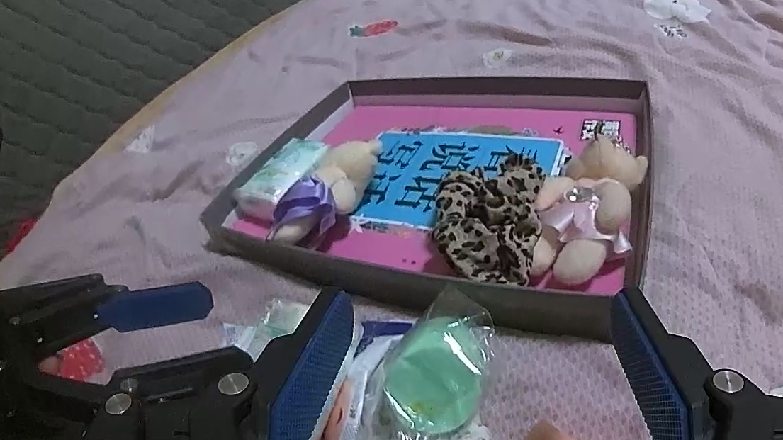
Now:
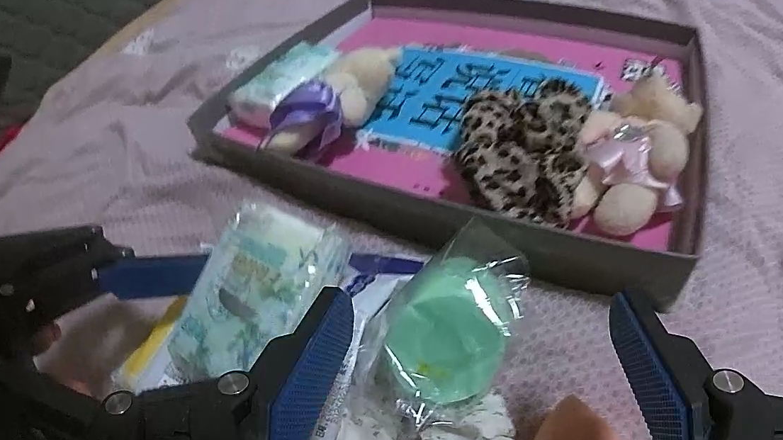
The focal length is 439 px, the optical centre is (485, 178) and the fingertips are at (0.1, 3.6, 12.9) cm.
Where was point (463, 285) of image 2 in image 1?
[442, 338]
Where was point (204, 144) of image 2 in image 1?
[217, 237]
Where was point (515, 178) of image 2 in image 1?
[480, 248]
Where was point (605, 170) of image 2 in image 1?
[559, 230]
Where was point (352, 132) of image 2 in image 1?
[345, 218]
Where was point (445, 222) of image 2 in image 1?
[427, 289]
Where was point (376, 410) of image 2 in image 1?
out of view
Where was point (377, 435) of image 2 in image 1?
out of view
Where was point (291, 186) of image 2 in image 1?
[298, 270]
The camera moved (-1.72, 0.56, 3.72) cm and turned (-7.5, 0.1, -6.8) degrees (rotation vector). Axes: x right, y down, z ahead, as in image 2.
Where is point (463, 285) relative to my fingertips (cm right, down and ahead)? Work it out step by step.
In image 1: (442, 338)
Lens distortion: too large to triangulate
Depth: about 13.6 cm
Right of the camera = (x - centre x) * depth / focal length = (463 - 485) * 13.6 / 439 = -0.7 cm
Down from the camera = (y - centre y) * depth / focal length = (285 - 178) * 13.6 / 439 = 3.3 cm
Offset = (right, down, depth) - fingertips = (-0.7, 3.3, 13.6) - (0.1, 3.6, 12.9) = (-0.8, -0.3, 0.7) cm
Is that point where the fingertips would close? maybe
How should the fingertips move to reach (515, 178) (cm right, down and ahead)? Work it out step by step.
In image 1: (480, 248)
Lens distortion: small
Without the rotation = (480, 248) rotated by (7.5, -0.1, 6.8) degrees = (475, 189)
Shift in x = 475 - 515 = -40 px
Pixels from centre = 475 - 485 = -10 px
Depth = (focal length * move right - pixels from centre * move ahead) / shift = (439 * (-1.72) - (-10) * 3.72) / (-40) = (-755.08 - (-37.2)) / (-40) = -717.88 / (-40) = 17.9 cm
Right of the camera = (x - centre x) * depth / focal length = (515 - 485) * 17.9 / 439 = 1.2 cm
Down from the camera = (y - centre y) * depth / focal length = (178 - 178) * 17.9 / 439 = 0.0 cm
Offset = (right, down, depth) - fingertips = (1.2, 0.0, 17.9) - (0.1, 3.6, 12.9) = (1.1, -3.6, 5.0) cm
Is that point where the fingertips would close? no
